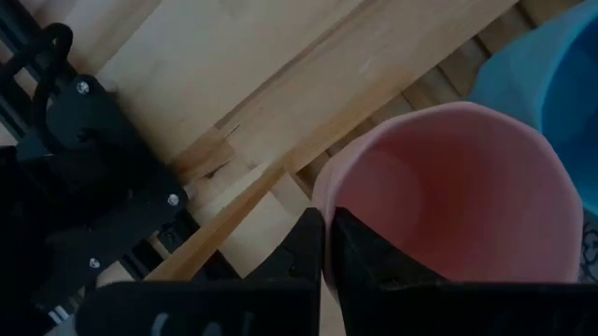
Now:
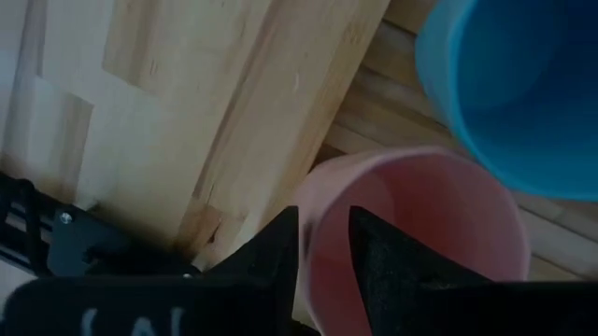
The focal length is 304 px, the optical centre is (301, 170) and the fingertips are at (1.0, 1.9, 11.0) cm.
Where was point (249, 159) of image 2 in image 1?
[286, 114]
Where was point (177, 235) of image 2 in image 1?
[179, 156]
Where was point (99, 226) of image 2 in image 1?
[113, 112]
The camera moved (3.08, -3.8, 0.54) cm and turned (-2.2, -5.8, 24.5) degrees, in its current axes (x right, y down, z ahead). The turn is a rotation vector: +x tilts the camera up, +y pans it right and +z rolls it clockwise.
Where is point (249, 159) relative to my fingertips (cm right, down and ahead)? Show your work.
Same point in image 1: (286, 114)
Lens distortion: small
Corrected for the turn = (286, 114) rotated by (2.2, 5.8, -24.5) degrees = (291, 107)
Shift in y = 107 - 159 = -52 px
Pixels from centre = 107 - 170 = -63 px
Depth = (focal length × move down - pixels from centre × move ahead) / shift = (304 × (-3.8) - (-63) × 0.54) / (-52) = (-1155.2 - (-34.02)) / (-52) = -1121.18 / (-52) = 21.6 cm
Right of the camera = (x - centre x) × depth / focal length = (249 - 301) × 21.6 / 304 = -3.7 cm
Down from the camera = (y - centre y) × depth / focal length = (159 - 170) × 21.6 / 304 = -0.8 cm
Offset = (right, down, depth) - fingertips = (-3.7, -0.8, 21.6) - (1.0, 1.9, 11.0) = (-4.7, -2.7, 10.6) cm
Between the fingers? no
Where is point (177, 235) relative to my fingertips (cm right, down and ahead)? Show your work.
Same point in image 1: (179, 156)
Lens distortion: small
Corrected for the turn = (179, 156) rotated by (2.2, 5.8, -24.5) degrees = (215, 189)
Shift in y = 189 - 235 = -46 px
Pixels from centre = 189 - 170 = 19 px
Depth = (focal length × move down - pixels from centre × move ahead) / shift = (304 × (-3.8) - 19 × 0.54) / (-46) = (-1155.2 - 10.26) / (-46) = -1165.46 / (-46) = 25.3 cm
Right of the camera = (x - centre x) × depth / focal length = (177 - 301) × 25.3 / 304 = -10.3 cm
Down from the camera = (y - centre y) × depth / focal length = (235 - 170) × 25.3 / 304 = 5.4 cm
Offset = (right, down, depth) - fingertips = (-10.3, 5.4, 25.3) - (1.0, 1.9, 11.0) = (-11.3, 3.5, 14.3) cm
Between the fingers? no
